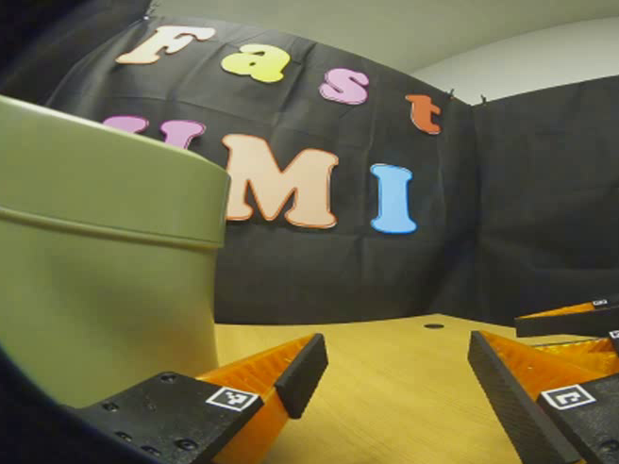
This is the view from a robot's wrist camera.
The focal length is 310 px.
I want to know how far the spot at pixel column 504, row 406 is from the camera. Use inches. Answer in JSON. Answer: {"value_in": 2.8}
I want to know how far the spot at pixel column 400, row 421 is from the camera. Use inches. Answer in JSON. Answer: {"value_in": 10.9}
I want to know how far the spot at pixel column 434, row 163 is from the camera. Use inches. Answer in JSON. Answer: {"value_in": 38.0}
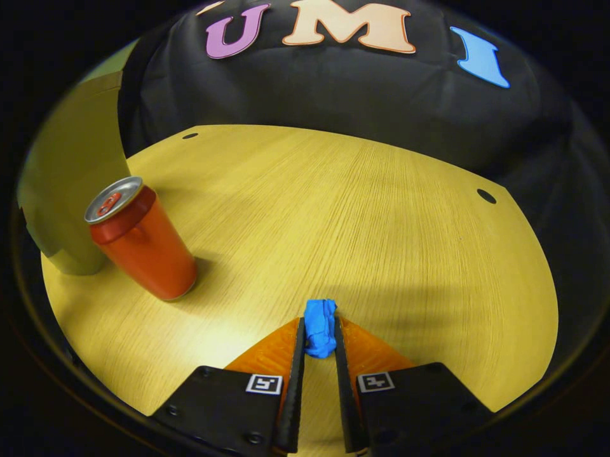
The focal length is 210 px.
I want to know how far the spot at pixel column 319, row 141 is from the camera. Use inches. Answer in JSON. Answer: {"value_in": 17.5}
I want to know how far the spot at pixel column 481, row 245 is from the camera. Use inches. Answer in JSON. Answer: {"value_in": 8.0}
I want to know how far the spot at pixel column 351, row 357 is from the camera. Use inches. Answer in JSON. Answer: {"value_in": 3.1}
